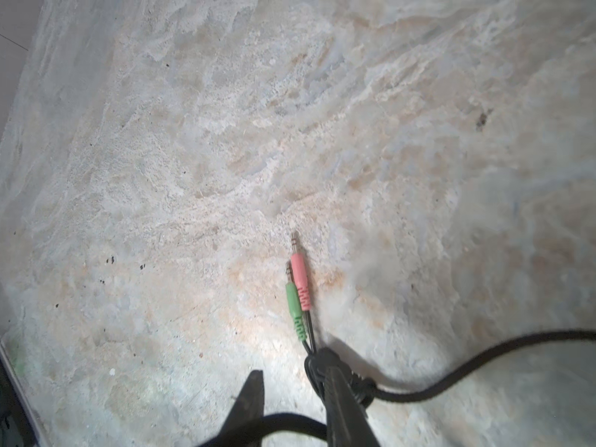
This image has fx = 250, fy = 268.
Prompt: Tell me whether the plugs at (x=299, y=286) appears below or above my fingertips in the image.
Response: above

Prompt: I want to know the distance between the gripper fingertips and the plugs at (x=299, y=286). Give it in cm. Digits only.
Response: 7.3

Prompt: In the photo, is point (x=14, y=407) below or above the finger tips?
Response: below

